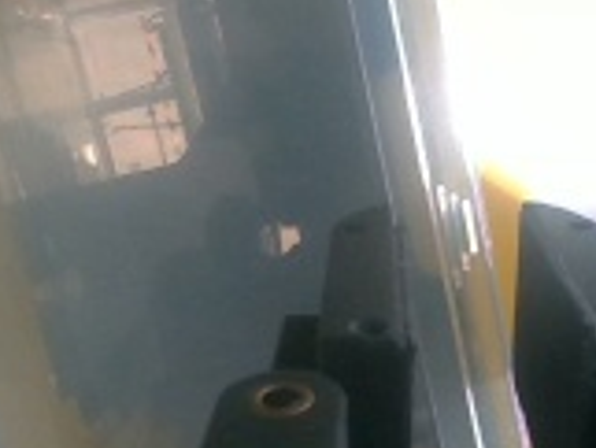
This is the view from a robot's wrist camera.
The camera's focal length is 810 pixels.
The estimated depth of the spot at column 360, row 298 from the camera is 3.4 in.
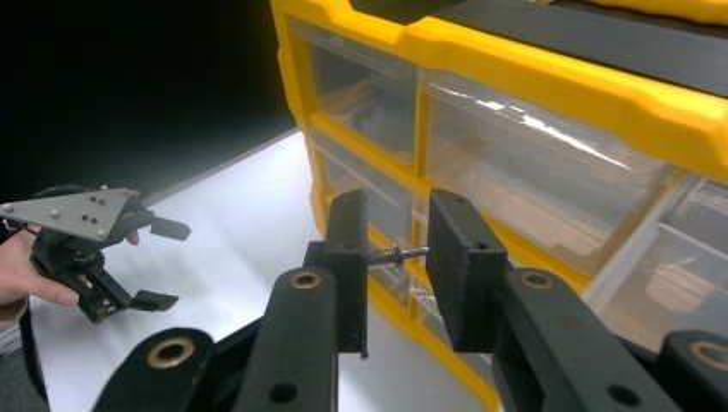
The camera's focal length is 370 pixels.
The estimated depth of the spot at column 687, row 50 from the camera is 5.4 in.
